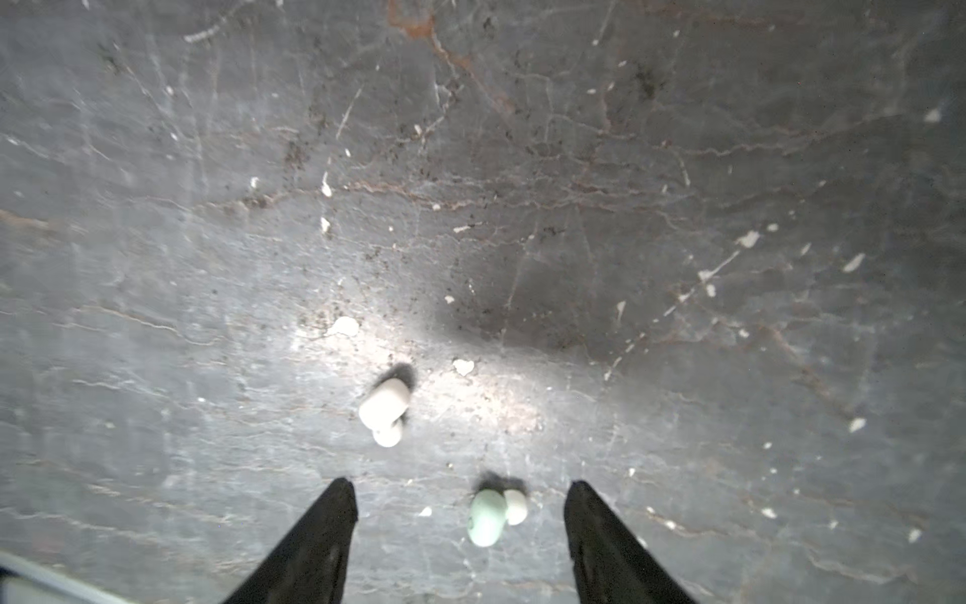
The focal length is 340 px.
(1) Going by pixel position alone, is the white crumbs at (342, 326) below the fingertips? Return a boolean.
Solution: false
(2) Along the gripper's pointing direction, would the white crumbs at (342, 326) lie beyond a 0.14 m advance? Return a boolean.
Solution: false
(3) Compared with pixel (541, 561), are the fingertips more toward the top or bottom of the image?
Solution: top
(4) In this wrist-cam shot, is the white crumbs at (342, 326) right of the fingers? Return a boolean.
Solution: false
